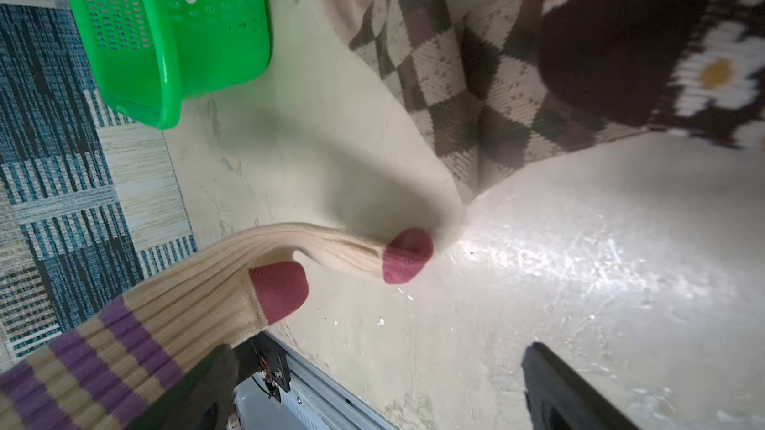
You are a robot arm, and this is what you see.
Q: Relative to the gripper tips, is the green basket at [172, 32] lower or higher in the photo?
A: higher
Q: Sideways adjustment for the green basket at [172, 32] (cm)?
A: 12.9 cm left
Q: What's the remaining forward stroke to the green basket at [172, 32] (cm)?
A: 14.7 cm
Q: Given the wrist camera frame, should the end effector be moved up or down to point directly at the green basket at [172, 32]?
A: up
